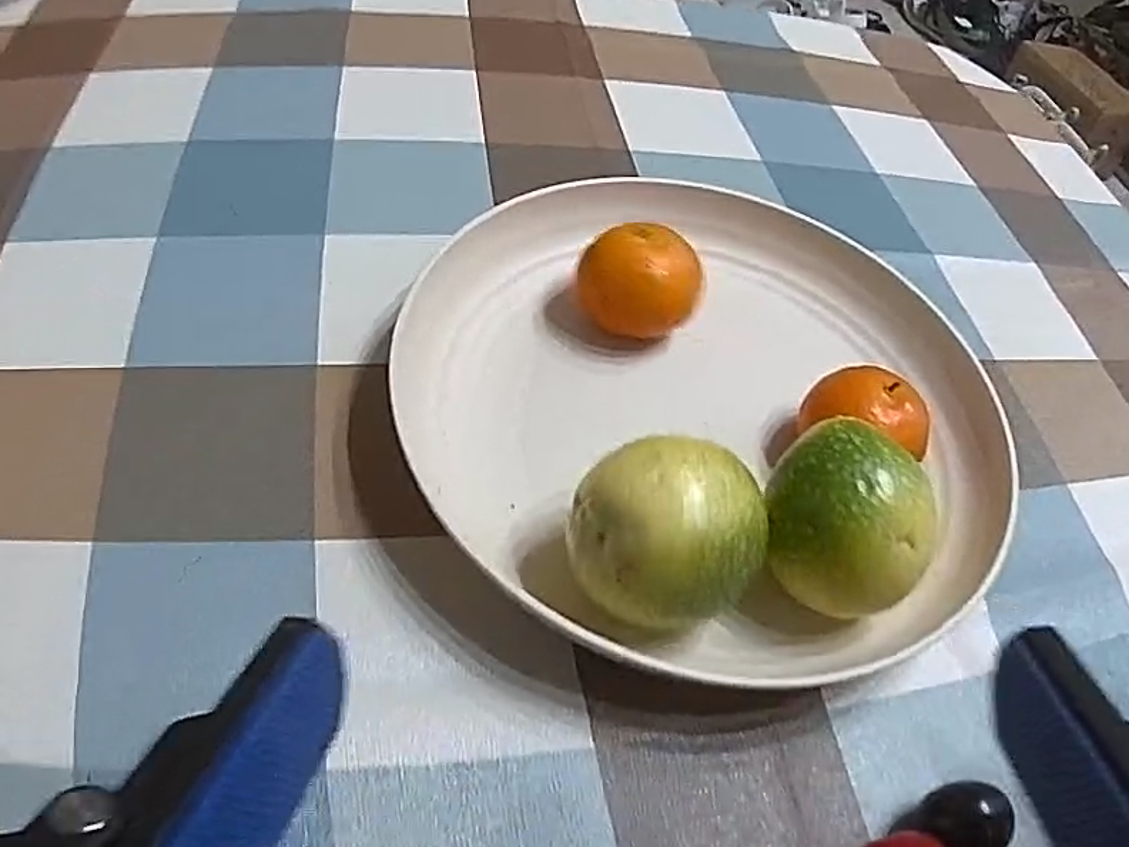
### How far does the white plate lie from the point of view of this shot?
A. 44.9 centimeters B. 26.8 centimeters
B

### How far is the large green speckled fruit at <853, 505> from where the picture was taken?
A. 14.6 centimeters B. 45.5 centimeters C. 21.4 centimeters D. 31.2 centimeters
C

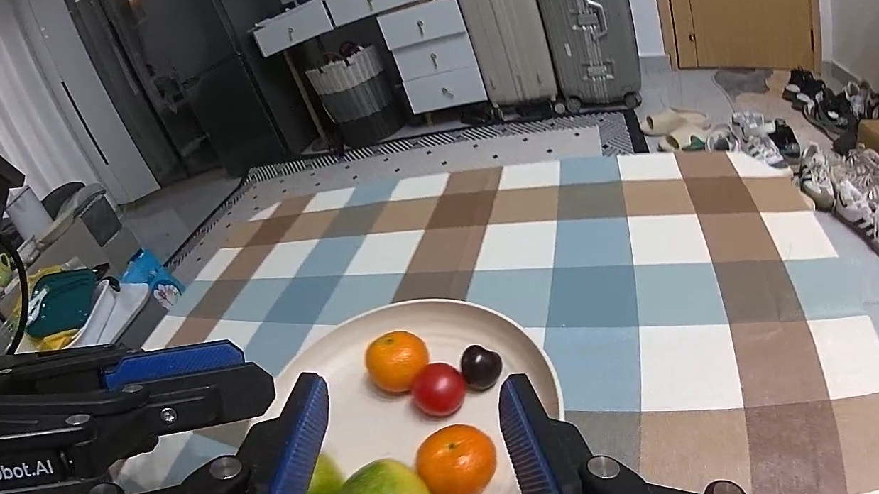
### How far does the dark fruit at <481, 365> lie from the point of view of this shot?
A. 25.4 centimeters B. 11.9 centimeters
A

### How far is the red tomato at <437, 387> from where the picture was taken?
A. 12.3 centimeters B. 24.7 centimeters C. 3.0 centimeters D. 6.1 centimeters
B

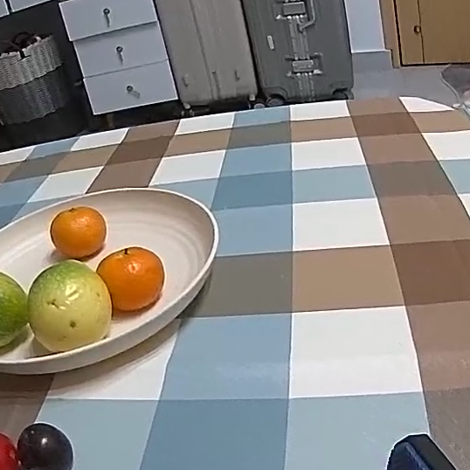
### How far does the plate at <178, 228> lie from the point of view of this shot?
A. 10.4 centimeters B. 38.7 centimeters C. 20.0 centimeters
B

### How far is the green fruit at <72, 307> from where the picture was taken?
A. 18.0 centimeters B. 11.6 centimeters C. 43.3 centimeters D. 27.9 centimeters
D

